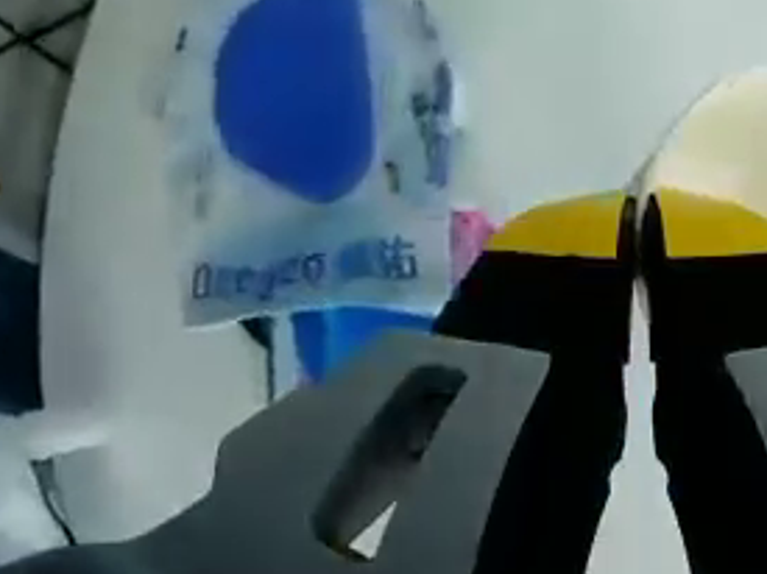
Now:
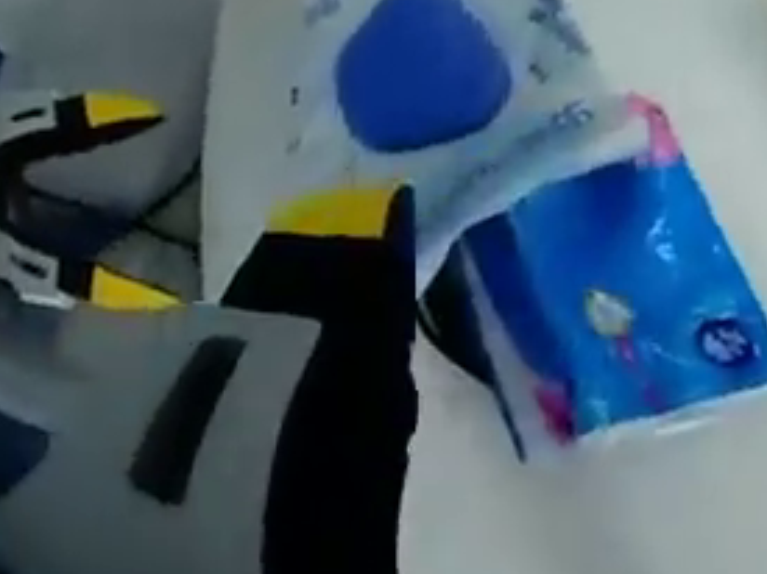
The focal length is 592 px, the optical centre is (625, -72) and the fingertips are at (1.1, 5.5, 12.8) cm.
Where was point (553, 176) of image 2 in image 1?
[364, 302]
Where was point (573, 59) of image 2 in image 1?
[426, 190]
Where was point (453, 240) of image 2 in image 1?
[266, 314]
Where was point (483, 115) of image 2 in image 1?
[333, 189]
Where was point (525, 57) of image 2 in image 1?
[389, 147]
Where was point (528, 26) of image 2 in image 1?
[406, 114]
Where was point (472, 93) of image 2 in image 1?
[331, 156]
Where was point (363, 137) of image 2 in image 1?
[225, 137]
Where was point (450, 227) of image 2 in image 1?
[264, 305]
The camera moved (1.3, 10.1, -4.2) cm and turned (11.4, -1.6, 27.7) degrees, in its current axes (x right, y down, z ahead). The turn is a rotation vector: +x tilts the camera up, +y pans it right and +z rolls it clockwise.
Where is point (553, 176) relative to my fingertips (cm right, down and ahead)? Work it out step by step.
In image 1: (364, 302)
Lens distortion: too large to triangulate
Estimated depth ≈ 16.6 cm
Right of the camera ≈ -2.2 cm
Down from the camera ≈ 7.5 cm
Offset = (right, down, depth) - fingertips = (-2.2, 7.5, 16.6) - (1.1, 5.5, 12.8) = (-3.3, 2.0, 3.8) cm
Between the fingers? no
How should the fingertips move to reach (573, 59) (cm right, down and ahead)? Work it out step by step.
In image 1: (426, 190)
Lens distortion: too large to triangulate
Estimated depth ≈ 20.9 cm
Right of the camera = (x - centre x) * depth / focal length = (573 - 625) * 20.9 / 592 = -1.8 cm
Down from the camera = (y - centre y) * depth / focal length = (59 - (-72)) * 20.9 / 592 = 4.6 cm
Offset = (right, down, depth) - fingertips = (-1.8, 4.6, 20.9) - (1.1, 5.5, 12.8) = (-2.9, -0.9, 8.1) cm
Between the fingers? no
